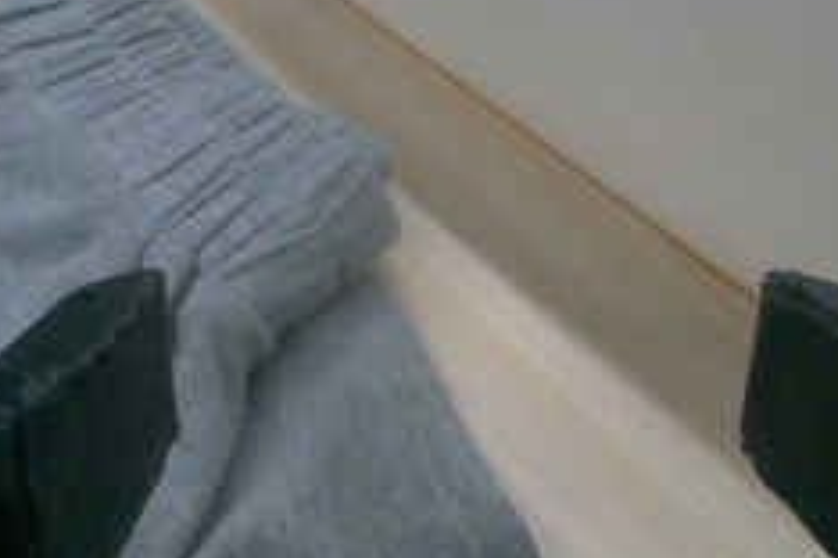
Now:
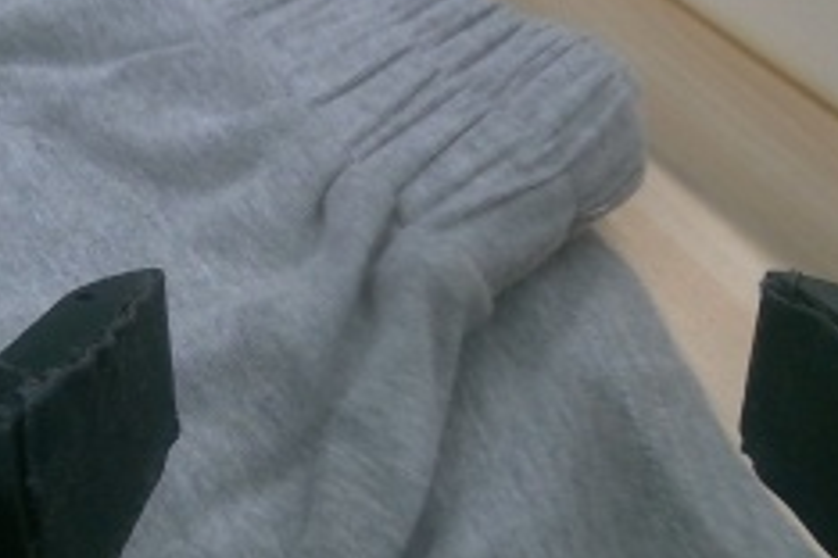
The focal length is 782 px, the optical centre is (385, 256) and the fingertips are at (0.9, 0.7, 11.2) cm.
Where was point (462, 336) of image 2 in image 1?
[250, 362]
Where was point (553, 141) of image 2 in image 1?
[311, 208]
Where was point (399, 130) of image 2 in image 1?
[199, 206]
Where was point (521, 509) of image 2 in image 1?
[283, 488]
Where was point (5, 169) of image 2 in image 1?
out of view
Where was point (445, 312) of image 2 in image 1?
[226, 343]
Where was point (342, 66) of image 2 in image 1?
[159, 156]
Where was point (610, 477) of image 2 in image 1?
[361, 462]
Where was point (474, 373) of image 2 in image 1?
[271, 393]
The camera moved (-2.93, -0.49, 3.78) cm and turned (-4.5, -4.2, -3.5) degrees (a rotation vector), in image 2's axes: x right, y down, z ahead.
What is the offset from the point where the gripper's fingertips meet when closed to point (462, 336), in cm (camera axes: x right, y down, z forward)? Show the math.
Same point in image 1: (250, 362)
Lens distortion: small
Corrected for the turn = (250, 362) rotated by (4.5, 4.2, 3.5) degrees = (305, 293)
Shift in x = 305 − 462 = -157 px
Pixels from centre = 305 − 385 = -80 px
Depth = (focal length × move right − pixels from centre × move ahead) ÷ shift = (782 × (-2.93) − (-80) × 3.78) ÷ (-157) = (-2291.26 − (-302.4)) ÷ (-157) = -1988.86 ÷ (-157) = 12.7 cm
Right of the camera = (x − centre x) × depth ÷ focal length = (462 − 385) × 12.7 ÷ 782 = 1.3 cm
Down from the camera = (y − centre y) × depth ÷ focal length = (336 − 256) × 12.7 ÷ 782 = 1.3 cm
From the fingertips = (right, down, depth) − fingertips = (1.3, 1.3, 12.7) − (0.9, 0.7, 11.2) = (0.4, 0.6, 1.5) cm
Would the fingertips close on that exact spot? maybe
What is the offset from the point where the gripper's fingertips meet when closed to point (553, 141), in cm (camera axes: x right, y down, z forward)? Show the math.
Same point in image 1: (311, 208)
Lens distortion: small
Corrected for the turn = (311, 208) rotated by (4.5, 4.2, 3.5) degrees = (373, 144)
Shift in x = 373 − 553 = -180 px
Pixels from centre = 373 − 385 = -12 px
Depth = (focal length × move right − pixels from centre × move ahead) ÷ shift = (782 × (-2.93) − (-12) × 3.78) ÷ (-180) = (-2291.26 − (-45.36)) ÷ (-180) = -2245.9 ÷ (-180) = 12.5 cm
Right of the camera = (x − centre x) × depth ÷ focal length = (553 − 385) × 12.5 ÷ 782 = 2.7 cm
Down from the camera = (y − centre y) × depth ÷ focal length = (141 − 256) × 12.5 ÷ 782 = -1.8 cm
From the fingertips = (right, down, depth) − fingertips = (2.7, -1.8, 12.5) − (0.9, 0.7, 11.2) = (1.8, -2.5, 1.3) cm
Would the fingertips close on that exact spot? no
